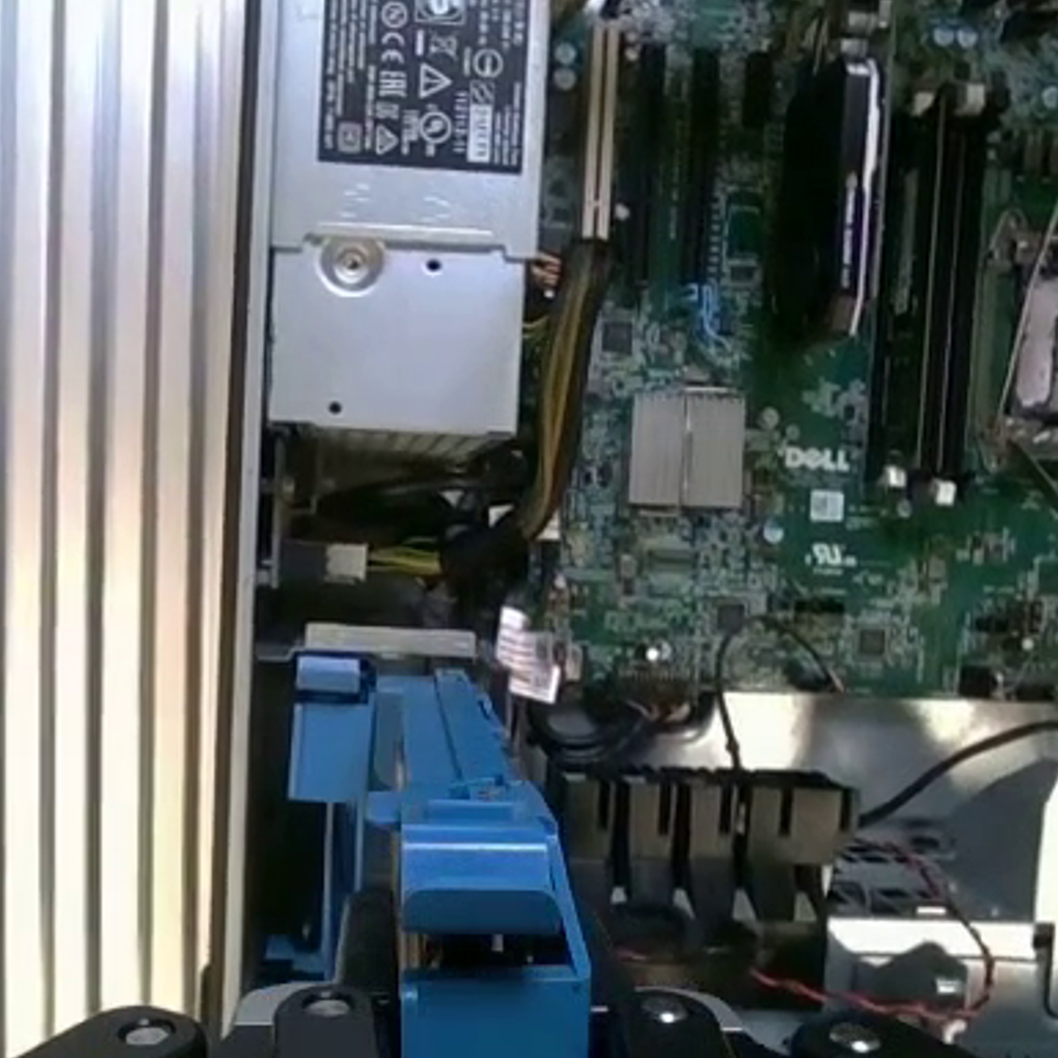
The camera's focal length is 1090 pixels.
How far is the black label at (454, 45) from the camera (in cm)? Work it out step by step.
True size ≈ 5.0 cm
Opposite edges: (326, 39), (529, 49)
Size in the image = √((529 - 326)² + (49 - 39)²) = 203 px
Distance = focal length · true size / size in the image = 1090 · 5.0 / 203 = 26.8 cm
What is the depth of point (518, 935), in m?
0.12
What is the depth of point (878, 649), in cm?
43.3
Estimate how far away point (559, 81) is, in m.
0.40
